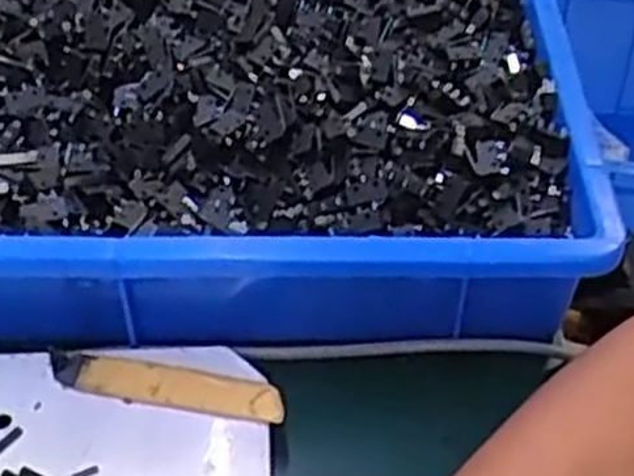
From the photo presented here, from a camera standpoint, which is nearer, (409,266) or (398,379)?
(409,266)

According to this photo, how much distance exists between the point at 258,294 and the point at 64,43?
179 mm

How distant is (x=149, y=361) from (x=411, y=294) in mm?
119

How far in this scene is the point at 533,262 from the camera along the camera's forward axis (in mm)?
404

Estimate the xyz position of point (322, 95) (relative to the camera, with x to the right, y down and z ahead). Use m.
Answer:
(0.003, -0.071, 0.488)

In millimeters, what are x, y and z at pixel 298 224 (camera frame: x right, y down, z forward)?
(-8, -6, 440)

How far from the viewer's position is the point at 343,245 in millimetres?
405

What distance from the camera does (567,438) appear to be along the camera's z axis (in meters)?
0.354

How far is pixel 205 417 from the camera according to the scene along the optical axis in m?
0.418

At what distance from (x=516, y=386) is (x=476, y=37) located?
191 mm

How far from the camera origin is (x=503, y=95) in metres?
0.487

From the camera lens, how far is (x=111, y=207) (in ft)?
1.485

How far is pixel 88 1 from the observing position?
52.5 centimetres

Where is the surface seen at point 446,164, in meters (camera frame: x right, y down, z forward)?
(0.060, -0.034, 0.452)

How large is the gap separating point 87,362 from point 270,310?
0.269ft

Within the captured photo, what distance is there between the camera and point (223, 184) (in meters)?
0.478

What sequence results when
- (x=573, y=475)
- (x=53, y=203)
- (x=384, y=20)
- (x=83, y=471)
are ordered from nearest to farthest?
(x=573, y=475), (x=83, y=471), (x=53, y=203), (x=384, y=20)

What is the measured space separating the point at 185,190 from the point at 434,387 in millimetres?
149

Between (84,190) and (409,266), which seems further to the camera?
(84,190)

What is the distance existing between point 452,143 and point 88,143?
0.174 meters

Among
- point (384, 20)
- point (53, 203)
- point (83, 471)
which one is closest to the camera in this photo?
point (83, 471)

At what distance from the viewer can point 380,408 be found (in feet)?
1.453

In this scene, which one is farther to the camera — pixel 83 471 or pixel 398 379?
pixel 398 379
